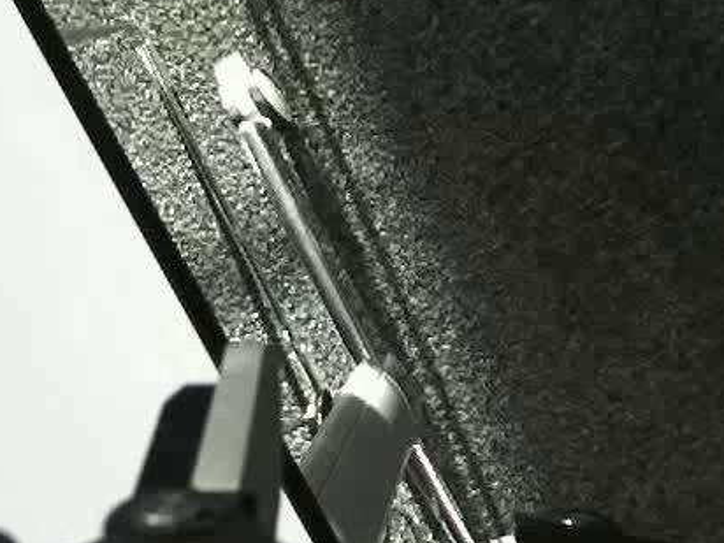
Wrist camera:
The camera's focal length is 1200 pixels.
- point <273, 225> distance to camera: 48.3 inches
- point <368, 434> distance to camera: 36.6 inches
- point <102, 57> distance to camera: 48.1 inches
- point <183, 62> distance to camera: 47.7 inches
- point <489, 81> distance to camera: 46.1 inches
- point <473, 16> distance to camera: 45.8 inches
